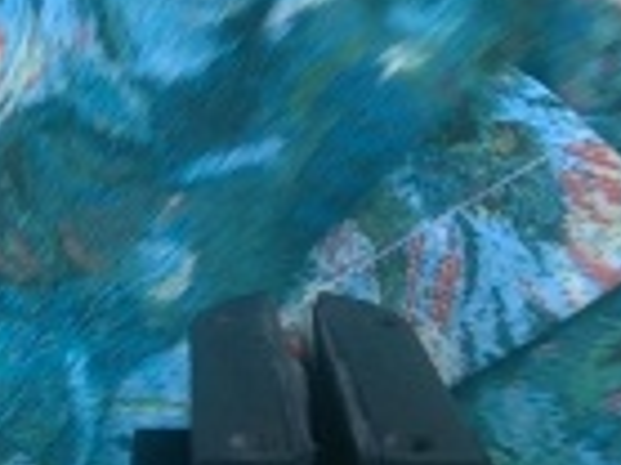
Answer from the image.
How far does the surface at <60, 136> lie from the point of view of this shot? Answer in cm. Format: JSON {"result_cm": 15}
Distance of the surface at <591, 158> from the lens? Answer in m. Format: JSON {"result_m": 0.16}
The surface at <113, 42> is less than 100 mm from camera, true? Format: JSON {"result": false}
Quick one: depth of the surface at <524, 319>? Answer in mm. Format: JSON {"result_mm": 147}
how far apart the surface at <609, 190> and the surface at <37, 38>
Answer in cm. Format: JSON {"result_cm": 9}
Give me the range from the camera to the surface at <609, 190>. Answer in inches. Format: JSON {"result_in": 6}
